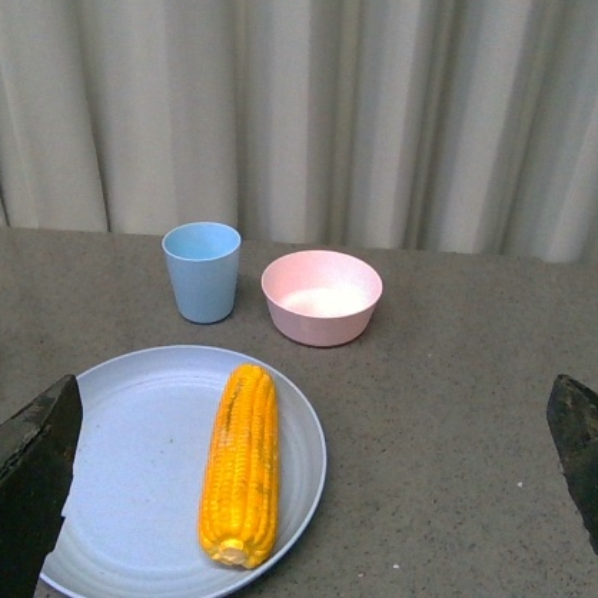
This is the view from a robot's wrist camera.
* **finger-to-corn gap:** 0.27 meters
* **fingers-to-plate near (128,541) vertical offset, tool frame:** 0.27 meters down
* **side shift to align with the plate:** 0.09 meters to the left
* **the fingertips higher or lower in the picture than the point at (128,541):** higher
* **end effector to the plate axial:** 0.15 meters
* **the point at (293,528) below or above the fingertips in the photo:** below
